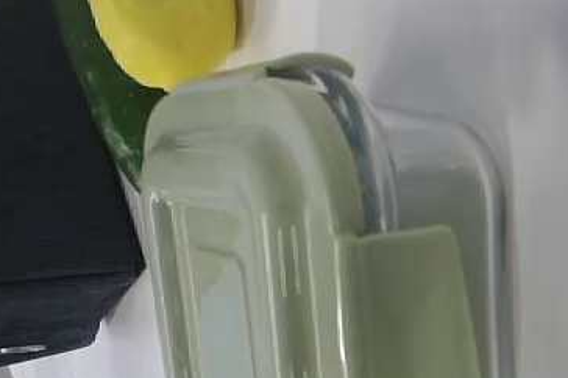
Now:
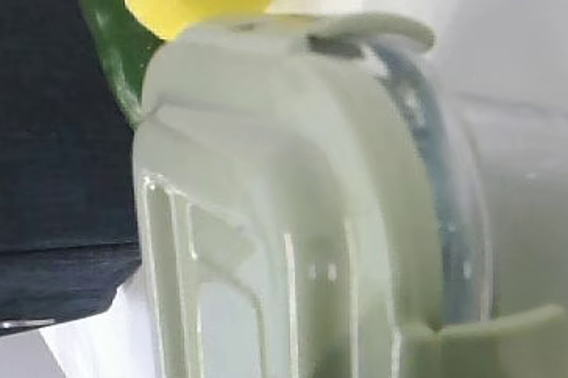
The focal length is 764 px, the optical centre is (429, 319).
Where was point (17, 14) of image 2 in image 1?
[11, 79]
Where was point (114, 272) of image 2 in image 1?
[101, 300]
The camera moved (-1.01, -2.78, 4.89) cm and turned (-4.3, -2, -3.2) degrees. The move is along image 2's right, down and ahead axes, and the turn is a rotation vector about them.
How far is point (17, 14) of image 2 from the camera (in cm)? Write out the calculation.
Same point in image 1: (11, 79)
Lens distortion: small
Without the rotation = (11, 79) rotated by (4.3, 2, 3.2) degrees = (50, -3)
Shift in x = 50 - 17 = 33 px
Pixels from centre = 50 - 429 = -379 px
Depth = (focal length · move right - pixels from centre · move ahead) / shift = (764 · (-1.01) - (-379) · 4.89) / 33 = (-771.64 - (-1853.31)) / 33 = 1081.67 / 33 = 32.8 cm
